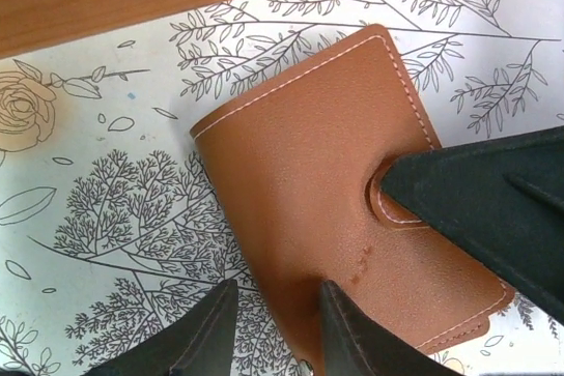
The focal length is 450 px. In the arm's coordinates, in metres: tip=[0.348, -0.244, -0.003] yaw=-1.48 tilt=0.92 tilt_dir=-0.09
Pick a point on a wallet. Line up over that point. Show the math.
Wallet: at (303, 141)
Going straight down, the gripper lands at: (278, 289)
Error right in the picture ≈ 0.005 m
Error up in the picture ≈ 0.048 m
Picture right, in the arm's axes = (cos(yaw), sin(yaw)) = (cos(-1.48), sin(-1.48)) = (0.091, -0.996)
Picture up, in the arm's axes = (-sin(yaw), cos(yaw)) = (0.996, 0.091)
Move = error right · picture right + error up · picture up = 0.005 · (0.091, -0.996) + 0.048 · (0.996, 0.091) = (0.048, -0.001) m
Goal = tip + move = (0.348, -0.244) + (0.048, -0.001) = (0.396, -0.245) m
Length of the move = √(0.048² + (-0.001)²) = 0.048 m
Lined up already (within 0.02 m)? 0.048 ≥ 0.02, so no
